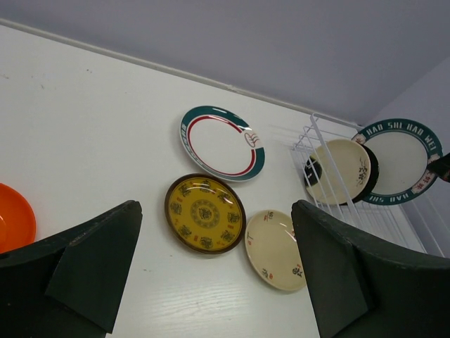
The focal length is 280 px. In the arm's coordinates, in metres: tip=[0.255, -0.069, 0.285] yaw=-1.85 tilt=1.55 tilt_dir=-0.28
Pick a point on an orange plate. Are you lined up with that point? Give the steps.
Orange plate: at (17, 221)
Going straight down, the gripper lands at: (125, 307)
Error right in the picture ≈ -0.151 m
Error up in the picture ≈ 0.083 m
Picture right, in the arm's axes = (cos(yaw), sin(yaw)) = (cos(-1.85), sin(-1.85)) = (-0.276, -0.961)
Picture up, in the arm's axes = (-sin(yaw), cos(yaw)) = (0.961, -0.276)
Move = error right × picture right + error up × picture up = -0.151 × (-0.276, -0.961) + 0.083 × (0.961, -0.276) = (0.121, 0.122) m
Goal = tip + move = (0.255, -0.069) + (0.121, 0.122) = (0.376, 0.053) m
Length of the move = √(0.121² + 0.122²) = 0.172 m
Lined up (within 0.02 m)? 0.172 ≥ 0.02, so no
